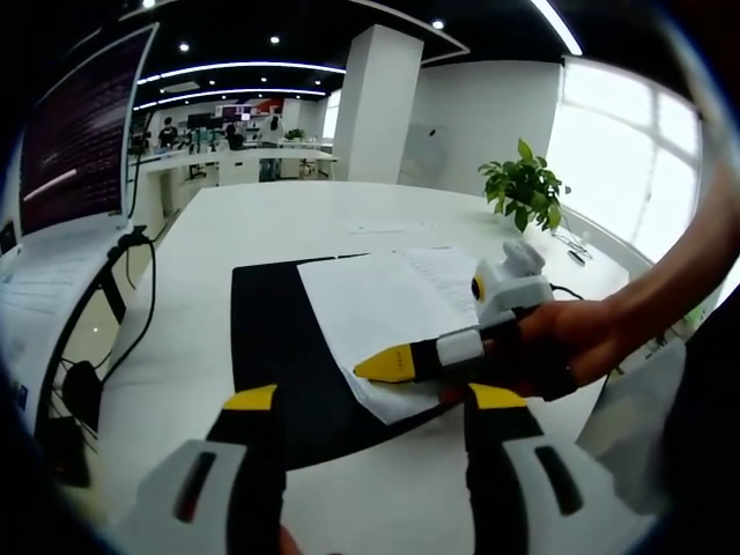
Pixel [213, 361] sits 8.3in from the camera.
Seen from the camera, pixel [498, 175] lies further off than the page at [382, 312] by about 20.5in.
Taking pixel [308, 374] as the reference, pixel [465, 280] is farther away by 7.8in.
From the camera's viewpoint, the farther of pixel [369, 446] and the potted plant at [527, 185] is the potted plant at [527, 185].
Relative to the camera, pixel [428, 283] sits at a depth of 15.8in.
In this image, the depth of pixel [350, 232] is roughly 21.8in.
